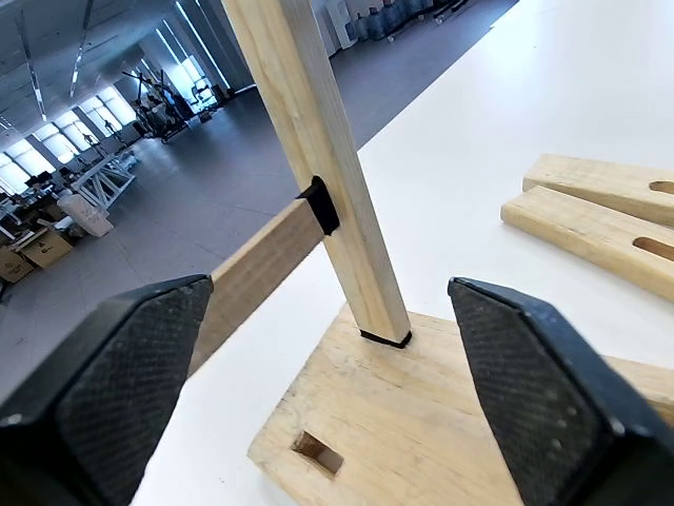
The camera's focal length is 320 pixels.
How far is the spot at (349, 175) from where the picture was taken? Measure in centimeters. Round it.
Approximately 17 cm
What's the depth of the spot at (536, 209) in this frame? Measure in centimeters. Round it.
Approximately 26 cm
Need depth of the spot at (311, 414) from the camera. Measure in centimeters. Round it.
Approximately 22 cm
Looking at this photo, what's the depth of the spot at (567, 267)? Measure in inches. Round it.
Approximately 9 in
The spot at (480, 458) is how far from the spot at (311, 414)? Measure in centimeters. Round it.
Approximately 11 cm
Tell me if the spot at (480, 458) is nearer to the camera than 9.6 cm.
No
